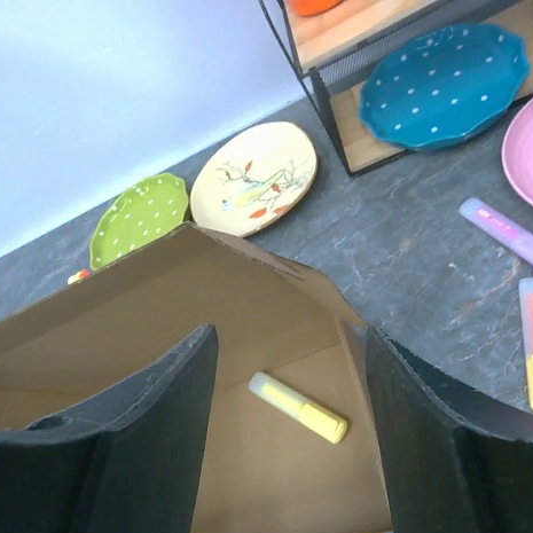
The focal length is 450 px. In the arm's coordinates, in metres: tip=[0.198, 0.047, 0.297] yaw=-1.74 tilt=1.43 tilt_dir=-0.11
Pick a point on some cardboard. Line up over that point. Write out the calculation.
Cardboard: pixel (279, 490)
Going straight down, the gripper lands at: (444, 464)
Error right in the image ≈ -0.154 m
Error up in the image ≈ -0.011 m
Image right, in the arm's axes = (cos(yaw), sin(yaw)) = (cos(-1.74), sin(-1.74)) = (-0.168, -0.986)
Image up, in the arm's axes = (-sin(yaw), cos(yaw)) = (0.986, -0.168)
Move = error right × image right + error up × image up = -0.154 × (-0.168, -0.986) + (-0.011) × (0.986, -0.168) = (0.015, 0.154) m
New position = tip + move = (0.198, 0.047) + (0.015, 0.154) = (0.213, 0.201) m
Length of the move = √(0.015² + 0.154²) = 0.155 m
Lined up before the move (within 0.02 m)? 0.155 ≥ 0.02, so no
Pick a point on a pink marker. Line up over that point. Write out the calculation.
Pink marker: pixel (518, 240)
Going straight down, the gripper lands at: (444, 464)
Error right in the image ≈ 0.104 m
Error up in the image ≈ 0.186 m
Image right, in the arm's axes = (cos(yaw), sin(yaw)) = (cos(-1.74), sin(-1.74)) = (-0.168, -0.986)
Image up, in the arm's axes = (-sin(yaw), cos(yaw)) = (0.986, -0.168)
Move = error right × image right + error up × image up = 0.104 × (-0.168, -0.986) + 0.186 × (0.986, -0.168) = (0.166, -0.134) m
New position = tip + move = (0.198, 0.047) + (0.166, -0.134) = (0.364, -0.087) m
Length of the move = √(0.166² + (-0.134)²) = 0.213 m
Lined up before the move (within 0.02 m)? 0.213 ≥ 0.02, so no
